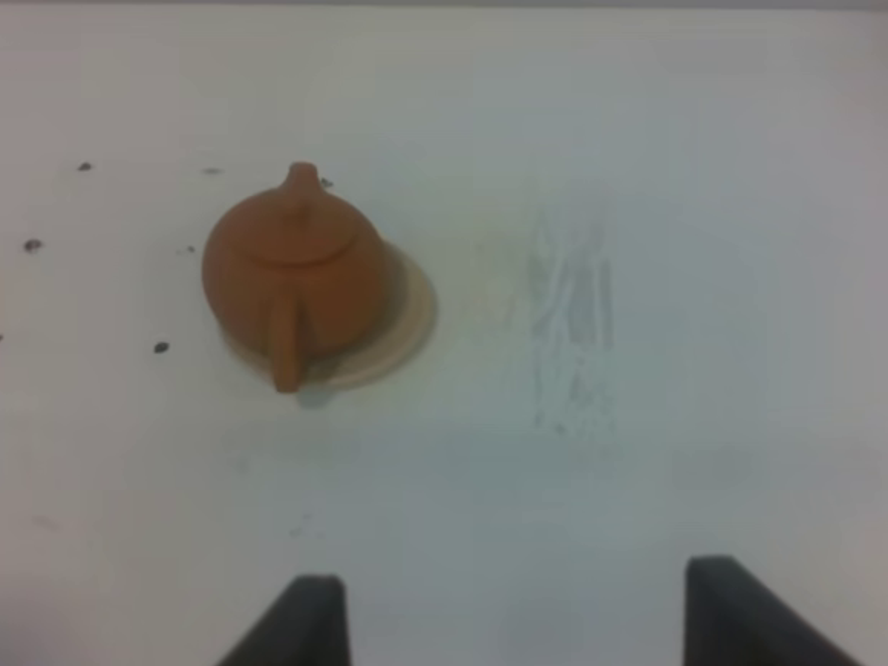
Question: Determine the physical width of the brown teapot. Answer in centimetres.
Answer: 8.3 cm

